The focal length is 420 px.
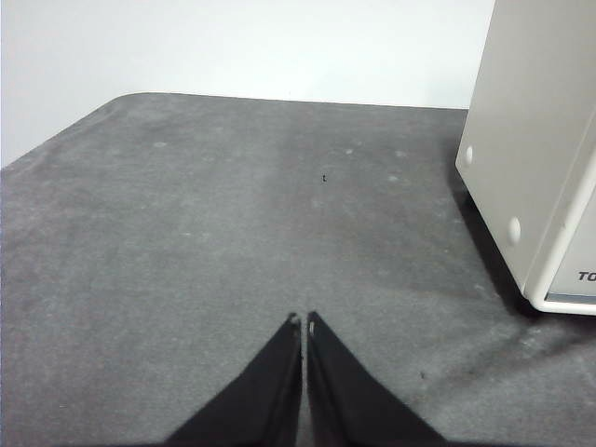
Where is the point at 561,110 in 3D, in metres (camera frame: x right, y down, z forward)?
(0.143, -0.064, 0.238)

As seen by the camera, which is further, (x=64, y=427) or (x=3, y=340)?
(x=3, y=340)

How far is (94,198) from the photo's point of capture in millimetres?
410

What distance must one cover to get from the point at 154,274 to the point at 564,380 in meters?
0.278

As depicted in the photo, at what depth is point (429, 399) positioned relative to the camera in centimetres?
23.4

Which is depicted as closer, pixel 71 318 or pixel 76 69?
pixel 71 318

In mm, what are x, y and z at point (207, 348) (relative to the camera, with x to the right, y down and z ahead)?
(-60, 76, 259)

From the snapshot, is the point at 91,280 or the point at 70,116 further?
the point at 70,116

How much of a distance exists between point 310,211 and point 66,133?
36.3 centimetres

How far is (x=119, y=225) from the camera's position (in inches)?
14.61

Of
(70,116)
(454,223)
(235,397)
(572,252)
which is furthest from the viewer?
(70,116)

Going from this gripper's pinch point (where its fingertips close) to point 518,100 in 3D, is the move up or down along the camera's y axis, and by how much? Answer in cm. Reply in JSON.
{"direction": "up", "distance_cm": 11.6}

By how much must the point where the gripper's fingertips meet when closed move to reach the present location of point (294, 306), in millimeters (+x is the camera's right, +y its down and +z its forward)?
(-8, 28, 169)

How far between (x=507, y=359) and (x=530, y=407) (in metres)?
0.032

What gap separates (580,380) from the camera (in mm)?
247

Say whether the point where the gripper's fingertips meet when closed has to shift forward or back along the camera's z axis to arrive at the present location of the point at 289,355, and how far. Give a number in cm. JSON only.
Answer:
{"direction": "back", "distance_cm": 3.1}

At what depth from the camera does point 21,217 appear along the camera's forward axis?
377 millimetres

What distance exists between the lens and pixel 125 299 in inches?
11.55

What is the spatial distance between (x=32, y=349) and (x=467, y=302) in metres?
0.283

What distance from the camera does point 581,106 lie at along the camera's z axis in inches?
8.54

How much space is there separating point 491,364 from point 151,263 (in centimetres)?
24.8

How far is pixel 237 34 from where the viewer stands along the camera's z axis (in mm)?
645

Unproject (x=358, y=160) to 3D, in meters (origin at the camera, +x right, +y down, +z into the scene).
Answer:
(0.065, -0.076, 0.506)

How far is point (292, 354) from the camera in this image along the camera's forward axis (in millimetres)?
93

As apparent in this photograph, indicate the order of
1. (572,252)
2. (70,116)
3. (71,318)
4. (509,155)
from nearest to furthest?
(572,252) < (71,318) < (509,155) < (70,116)

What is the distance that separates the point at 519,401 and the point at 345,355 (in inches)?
7.52

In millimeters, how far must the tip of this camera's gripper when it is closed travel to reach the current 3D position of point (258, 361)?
35
